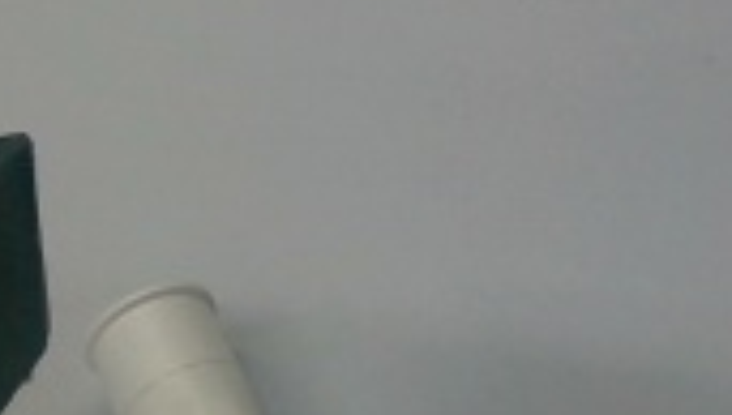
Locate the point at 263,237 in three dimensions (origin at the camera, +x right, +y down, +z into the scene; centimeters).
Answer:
(-2.3, 0.6, 21.3)

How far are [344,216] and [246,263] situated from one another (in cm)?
2.5

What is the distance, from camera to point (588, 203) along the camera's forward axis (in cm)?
21.0

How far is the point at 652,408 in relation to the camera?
181mm

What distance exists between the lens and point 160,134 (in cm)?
23.5

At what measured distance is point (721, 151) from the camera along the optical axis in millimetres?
215

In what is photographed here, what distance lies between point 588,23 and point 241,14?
0.313 feet

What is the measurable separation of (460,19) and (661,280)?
9.2 cm

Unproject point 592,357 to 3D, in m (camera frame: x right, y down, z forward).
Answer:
(0.045, 0.029, 0.189)

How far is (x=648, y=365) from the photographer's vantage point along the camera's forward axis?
0.186m

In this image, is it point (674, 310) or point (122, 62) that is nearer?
point (674, 310)

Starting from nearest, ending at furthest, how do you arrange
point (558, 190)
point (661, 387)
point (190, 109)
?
point (661, 387), point (558, 190), point (190, 109)

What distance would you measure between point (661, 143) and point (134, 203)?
0.125 metres

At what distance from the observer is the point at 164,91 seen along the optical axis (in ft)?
0.801

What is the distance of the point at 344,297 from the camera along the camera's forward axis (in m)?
0.202

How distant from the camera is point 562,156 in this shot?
21.9 centimetres

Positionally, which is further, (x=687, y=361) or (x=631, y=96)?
(x=631, y=96)

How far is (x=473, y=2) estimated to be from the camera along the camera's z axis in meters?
0.253

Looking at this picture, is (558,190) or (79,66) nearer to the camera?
(558,190)

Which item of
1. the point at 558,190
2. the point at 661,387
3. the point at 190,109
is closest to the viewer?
the point at 661,387

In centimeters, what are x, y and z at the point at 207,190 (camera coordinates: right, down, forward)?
(-3.8, -0.4, 22.3)

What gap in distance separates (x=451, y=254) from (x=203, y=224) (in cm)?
5.8

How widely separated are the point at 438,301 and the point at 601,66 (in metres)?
0.079
